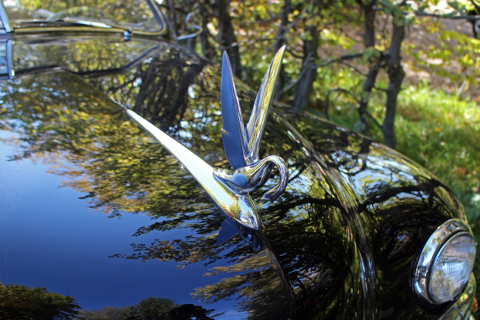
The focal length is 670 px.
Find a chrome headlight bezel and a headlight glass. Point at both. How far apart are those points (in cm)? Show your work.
Chrome headlight bezel: pixel (433, 256), depth ≈ 125.0 cm
Headlight glass: pixel (445, 262), depth ≈ 124.9 cm
Gap across the image ≈ 2.5 cm
Depth gap = 125.0 − 124.9 = 0.1 cm
Total distance = √(gap across the image² + depth gap²) = √(2.5² + 0.1²) = 2.5 cm
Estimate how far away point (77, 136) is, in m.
1.246
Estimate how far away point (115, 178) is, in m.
1.156
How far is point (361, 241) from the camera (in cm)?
128.6
